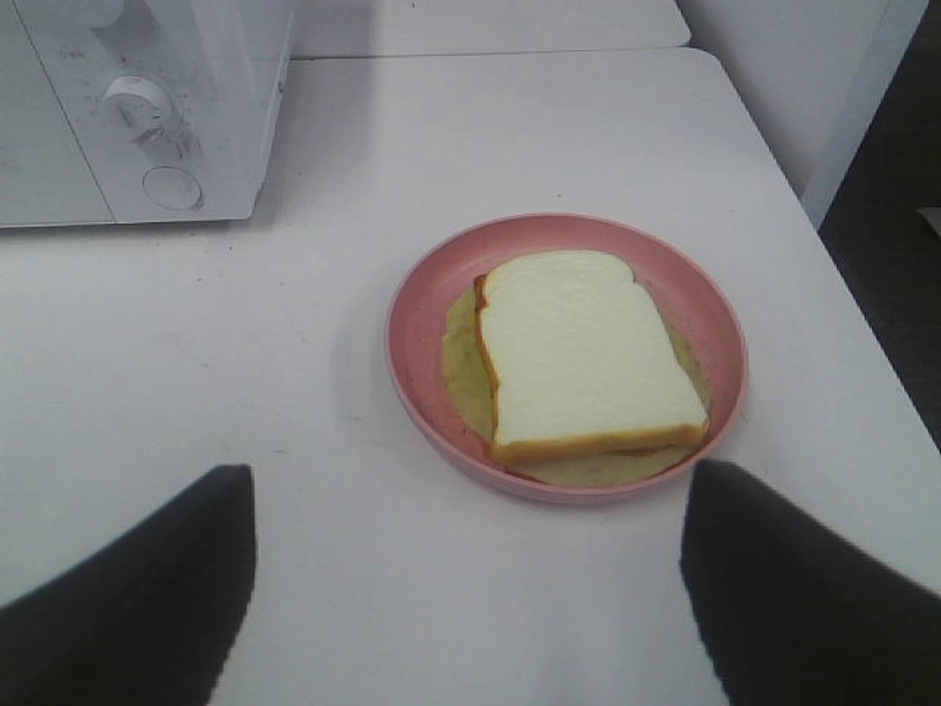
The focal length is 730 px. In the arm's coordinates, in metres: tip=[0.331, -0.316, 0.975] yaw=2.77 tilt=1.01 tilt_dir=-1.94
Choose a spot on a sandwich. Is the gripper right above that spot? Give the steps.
Sandwich: at (587, 358)
Spot straight below the gripper: below the picture
Gap right in the picture ≈ 0.067 m
Gap up in the picture ≈ 0.171 m
Picture right, in the arm's axes = (cos(yaw), sin(yaw)) = (cos(2.77), sin(2.77)) = (-0.932, 0.363)
Picture up, in the arm's axes = (-sin(yaw), cos(yaw)) = (-0.363, -0.932)
Move = gap right × picture right + gap up × picture up = 0.067 × (-0.932, 0.363) + 0.171 × (-0.363, -0.932) = (-0.125, -0.135) m
Target = tip + move = (0.331, -0.316) + (-0.125, -0.135) = (0.206, -0.451) m
Length of the move = √((-0.125)² + (-0.135)²) = 0.184 m
Lined up (within 0.02 m)? 0.184 ≥ 0.02, so no
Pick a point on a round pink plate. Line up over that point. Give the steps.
Round pink plate: at (415, 312)
Spot straight below the gripper: below the picture
Gap right in the picture ≈ -0.027 m
Gap up in the picture ≈ 0.230 m
Picture right, in the arm's axes = (cos(yaw), sin(yaw)) = (cos(2.77), sin(2.77)) = (-0.932, 0.363)
Picture up, in the arm's axes = (-sin(yaw), cos(yaw)) = (-0.363, -0.932)
Move = gap right × picture right + gap up × picture up = -0.027 × (-0.932, 0.363) + 0.230 × (-0.363, -0.932) = (-0.058, -0.224) m
Target = tip + move = (0.331, -0.316) + (-0.058, -0.224) = (0.273, -0.540) m
Length of the move = √((-0.058)² + (-0.224)²) = 0.231 m
Lined up before the move (within 0.02 m)? 0.231 ≥ 0.02, so no
